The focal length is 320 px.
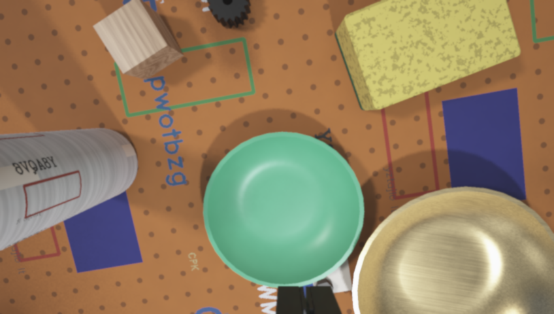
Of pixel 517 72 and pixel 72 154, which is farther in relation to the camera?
pixel 517 72

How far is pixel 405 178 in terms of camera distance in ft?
0.81

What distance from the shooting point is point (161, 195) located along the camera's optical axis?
0.25 metres

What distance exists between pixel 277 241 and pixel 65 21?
0.23 metres

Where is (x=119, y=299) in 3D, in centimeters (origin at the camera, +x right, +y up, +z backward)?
(-13.0, -11.7, -26.4)

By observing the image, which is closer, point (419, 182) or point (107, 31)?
point (107, 31)

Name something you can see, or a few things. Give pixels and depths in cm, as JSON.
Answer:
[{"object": "block", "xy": [138, 40], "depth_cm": 20.4}, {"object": "sponge", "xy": [421, 46], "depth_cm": 19.5}, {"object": "can", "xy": [59, 176], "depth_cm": 15.9}, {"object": "gear", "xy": [230, 12], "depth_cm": 21.6}, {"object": "bowl", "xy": [283, 209], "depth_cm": 24.7}]

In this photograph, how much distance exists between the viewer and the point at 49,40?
238 millimetres

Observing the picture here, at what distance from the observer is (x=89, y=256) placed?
0.851ft

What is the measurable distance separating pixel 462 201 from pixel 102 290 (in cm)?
29.0

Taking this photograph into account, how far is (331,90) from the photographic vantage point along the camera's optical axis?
0.785 ft

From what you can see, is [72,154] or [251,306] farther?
[251,306]

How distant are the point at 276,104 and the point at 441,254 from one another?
174mm

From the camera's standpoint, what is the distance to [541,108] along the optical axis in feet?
0.78

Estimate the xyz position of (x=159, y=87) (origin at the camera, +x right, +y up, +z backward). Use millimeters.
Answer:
(-89, 52, -241)

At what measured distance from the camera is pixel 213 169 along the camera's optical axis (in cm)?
24.8

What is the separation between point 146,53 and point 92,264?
0.18 m

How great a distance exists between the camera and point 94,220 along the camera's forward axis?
0.26m
